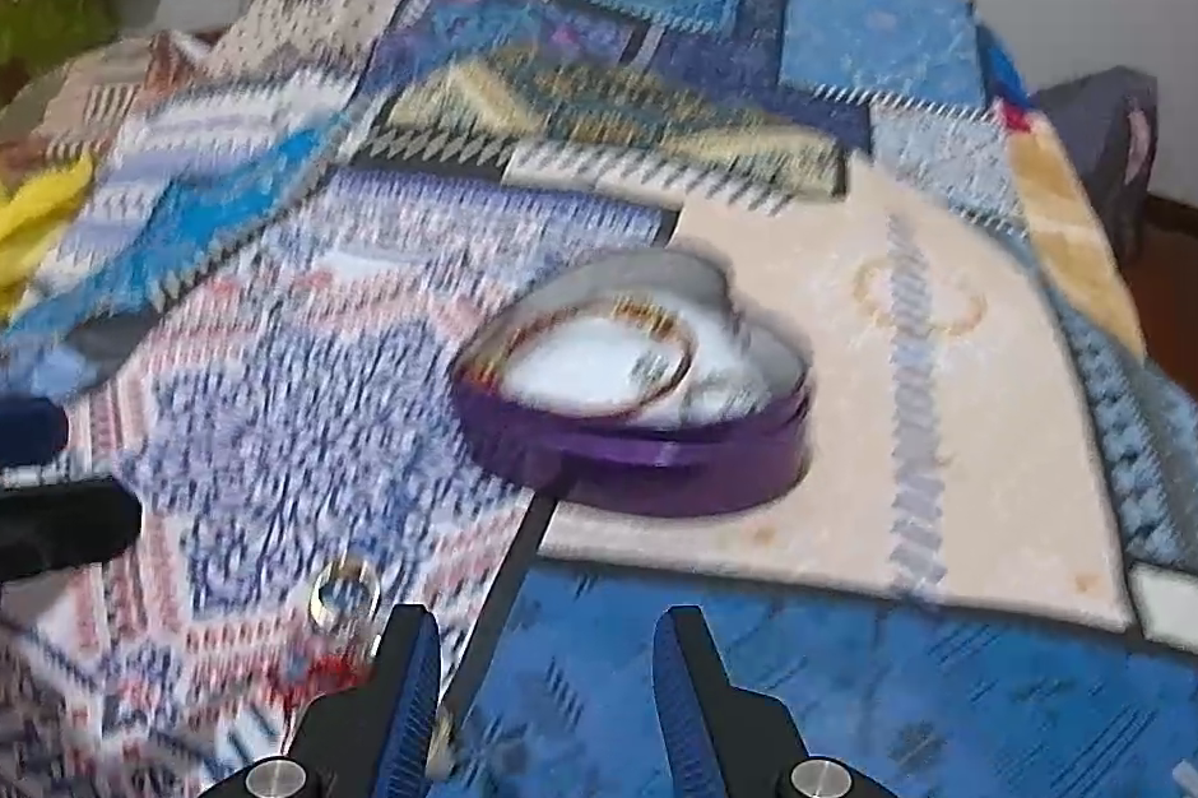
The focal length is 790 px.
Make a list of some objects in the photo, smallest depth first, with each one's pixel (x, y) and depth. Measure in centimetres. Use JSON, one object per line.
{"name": "purple heart-shaped box", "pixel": [750, 460], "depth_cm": 19.8}
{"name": "small ring", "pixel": [324, 616], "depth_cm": 20.2}

